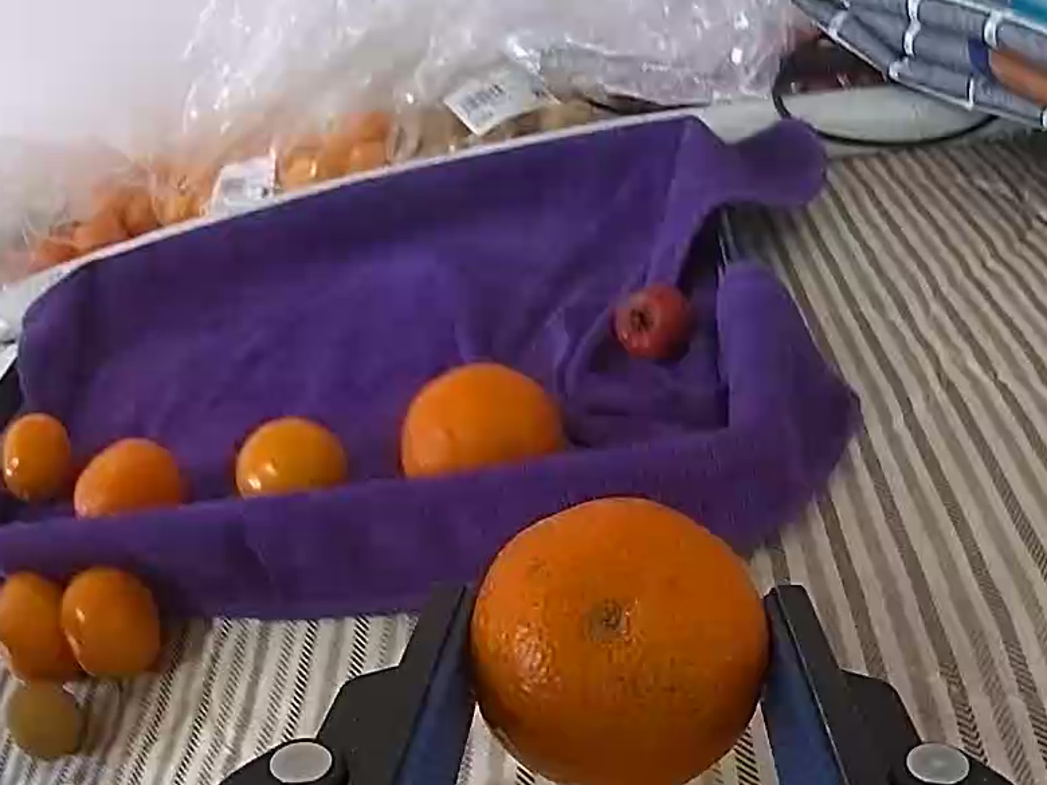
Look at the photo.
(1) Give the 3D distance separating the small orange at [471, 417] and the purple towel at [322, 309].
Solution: 165 millimeters
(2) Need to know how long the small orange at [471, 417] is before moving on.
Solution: 40 millimeters
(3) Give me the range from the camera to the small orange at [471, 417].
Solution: 205 millimeters
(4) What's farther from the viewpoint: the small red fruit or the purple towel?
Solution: the purple towel
